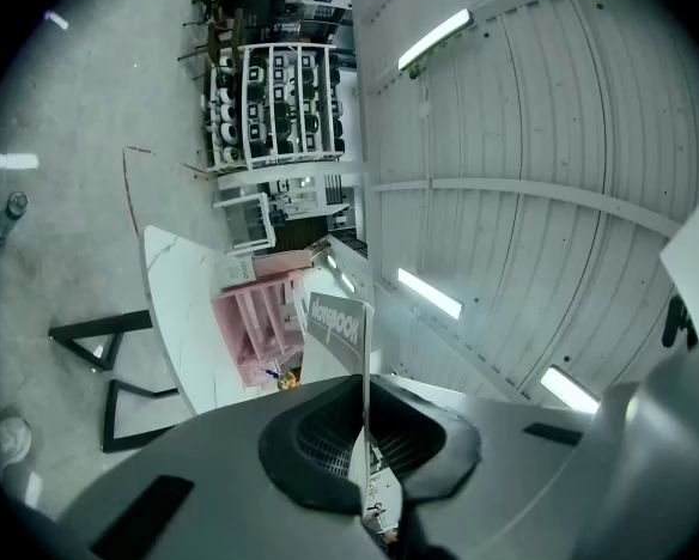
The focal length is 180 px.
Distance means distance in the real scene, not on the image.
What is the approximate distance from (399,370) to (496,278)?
334.0 cm

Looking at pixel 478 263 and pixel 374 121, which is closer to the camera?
pixel 478 263

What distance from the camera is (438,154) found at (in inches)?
74.21

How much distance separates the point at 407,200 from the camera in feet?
8.865

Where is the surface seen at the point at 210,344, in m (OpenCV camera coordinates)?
(-0.374, 0.167, 0.405)

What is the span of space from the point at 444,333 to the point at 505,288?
1181 mm

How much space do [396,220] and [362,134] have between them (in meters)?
1.905

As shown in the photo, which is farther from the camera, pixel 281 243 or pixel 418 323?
pixel 281 243

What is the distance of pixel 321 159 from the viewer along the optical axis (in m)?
2.879

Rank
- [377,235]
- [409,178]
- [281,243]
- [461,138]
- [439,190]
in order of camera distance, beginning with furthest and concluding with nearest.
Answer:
1. [281,243]
2. [377,235]
3. [409,178]
4. [439,190]
5. [461,138]

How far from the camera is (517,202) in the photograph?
1189 millimetres

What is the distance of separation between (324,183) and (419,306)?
3.898 meters

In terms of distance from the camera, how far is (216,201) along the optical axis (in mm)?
2283

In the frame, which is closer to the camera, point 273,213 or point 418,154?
point 418,154

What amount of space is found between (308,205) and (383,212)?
2.441 meters

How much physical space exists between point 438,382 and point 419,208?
9.923ft

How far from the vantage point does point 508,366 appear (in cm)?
151.2

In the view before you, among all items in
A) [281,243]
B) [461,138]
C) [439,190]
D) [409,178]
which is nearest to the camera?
[461,138]

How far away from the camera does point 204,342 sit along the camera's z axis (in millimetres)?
376

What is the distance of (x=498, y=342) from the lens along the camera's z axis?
64.08 inches

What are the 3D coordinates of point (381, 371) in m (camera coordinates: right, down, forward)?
(0.771, 2.286, 4.140)

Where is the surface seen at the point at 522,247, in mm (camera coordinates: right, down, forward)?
(1588, -323, 1248)

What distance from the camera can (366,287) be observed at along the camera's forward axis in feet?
16.326
